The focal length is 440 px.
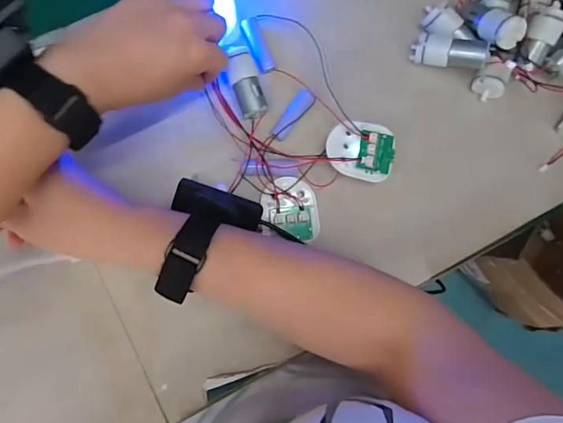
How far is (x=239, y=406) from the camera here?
1.276 ft

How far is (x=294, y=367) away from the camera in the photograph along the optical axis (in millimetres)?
396

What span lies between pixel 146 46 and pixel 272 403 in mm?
289

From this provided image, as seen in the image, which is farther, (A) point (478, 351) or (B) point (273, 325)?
(B) point (273, 325)

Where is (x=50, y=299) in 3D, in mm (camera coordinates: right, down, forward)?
(-196, 74, 373)

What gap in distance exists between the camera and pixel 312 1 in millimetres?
403

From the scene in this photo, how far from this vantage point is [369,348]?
30.2 cm

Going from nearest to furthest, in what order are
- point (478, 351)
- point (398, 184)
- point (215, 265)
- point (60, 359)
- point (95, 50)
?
point (95, 50) → point (478, 351) → point (215, 265) → point (60, 359) → point (398, 184)

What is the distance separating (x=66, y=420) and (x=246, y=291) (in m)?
0.19

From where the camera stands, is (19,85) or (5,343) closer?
(19,85)

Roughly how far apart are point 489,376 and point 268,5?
1.119 ft

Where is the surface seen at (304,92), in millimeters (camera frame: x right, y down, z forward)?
(20, -105, 384)

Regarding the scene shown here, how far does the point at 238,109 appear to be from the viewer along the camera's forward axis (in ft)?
1.24

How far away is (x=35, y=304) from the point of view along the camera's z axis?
362mm

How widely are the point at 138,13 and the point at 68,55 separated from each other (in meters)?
0.06

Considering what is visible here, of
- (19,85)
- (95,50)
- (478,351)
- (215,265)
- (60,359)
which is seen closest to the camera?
(19,85)

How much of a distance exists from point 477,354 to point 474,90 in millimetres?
243

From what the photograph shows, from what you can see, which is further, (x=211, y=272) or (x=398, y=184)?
(x=398, y=184)

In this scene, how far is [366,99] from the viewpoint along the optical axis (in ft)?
1.37

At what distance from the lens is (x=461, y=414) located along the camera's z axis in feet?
0.85

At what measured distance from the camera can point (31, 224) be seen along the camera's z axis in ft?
0.94

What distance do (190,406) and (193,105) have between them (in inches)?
9.77

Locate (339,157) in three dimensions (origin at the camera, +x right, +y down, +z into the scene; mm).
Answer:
(49, -48, 381)
